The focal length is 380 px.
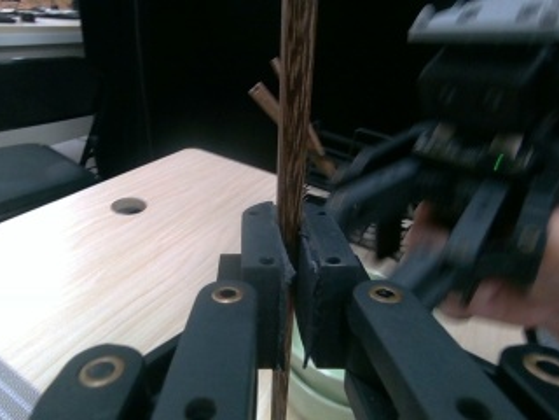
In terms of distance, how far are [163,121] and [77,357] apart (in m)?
1.65

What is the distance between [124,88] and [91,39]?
212 mm

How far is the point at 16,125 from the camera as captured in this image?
0.85 metres

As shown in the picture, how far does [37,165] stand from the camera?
3.479ft

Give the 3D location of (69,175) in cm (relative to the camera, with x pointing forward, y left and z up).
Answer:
(104.0, 60.6, 9.8)

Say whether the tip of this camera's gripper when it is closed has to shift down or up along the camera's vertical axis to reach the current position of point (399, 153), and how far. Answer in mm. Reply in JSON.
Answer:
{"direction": "up", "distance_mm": 35}

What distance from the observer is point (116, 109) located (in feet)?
4.88

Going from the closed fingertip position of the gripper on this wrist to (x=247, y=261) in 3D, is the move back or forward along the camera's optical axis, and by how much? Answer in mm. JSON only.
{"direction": "back", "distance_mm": 35}

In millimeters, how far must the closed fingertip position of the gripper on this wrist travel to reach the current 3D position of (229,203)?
475

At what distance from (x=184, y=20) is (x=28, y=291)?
1212 mm

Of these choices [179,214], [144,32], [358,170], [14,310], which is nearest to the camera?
[358,170]

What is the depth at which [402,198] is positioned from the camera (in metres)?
0.18

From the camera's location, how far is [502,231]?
16.1 cm

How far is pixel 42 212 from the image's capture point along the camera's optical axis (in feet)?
1.58

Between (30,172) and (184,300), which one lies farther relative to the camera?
(30,172)

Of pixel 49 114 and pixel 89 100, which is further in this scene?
pixel 89 100

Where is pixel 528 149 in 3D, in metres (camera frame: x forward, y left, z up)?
(0.161, -0.100, 0.024)

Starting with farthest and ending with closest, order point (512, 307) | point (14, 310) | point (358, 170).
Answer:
1. point (14, 310)
2. point (512, 307)
3. point (358, 170)

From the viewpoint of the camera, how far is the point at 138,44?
1.42 m

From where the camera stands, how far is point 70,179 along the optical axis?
1020 millimetres

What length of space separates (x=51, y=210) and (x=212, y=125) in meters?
1.02

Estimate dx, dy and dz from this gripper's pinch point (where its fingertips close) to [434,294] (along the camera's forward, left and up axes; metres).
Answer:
(0.027, -0.055, -0.023)

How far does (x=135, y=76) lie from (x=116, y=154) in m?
0.34

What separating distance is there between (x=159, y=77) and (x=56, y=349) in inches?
54.24

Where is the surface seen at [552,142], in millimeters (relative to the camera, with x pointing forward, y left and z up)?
(165, -112, 28)

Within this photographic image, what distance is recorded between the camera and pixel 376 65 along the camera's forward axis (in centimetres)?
100.9

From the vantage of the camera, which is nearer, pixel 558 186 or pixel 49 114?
pixel 558 186
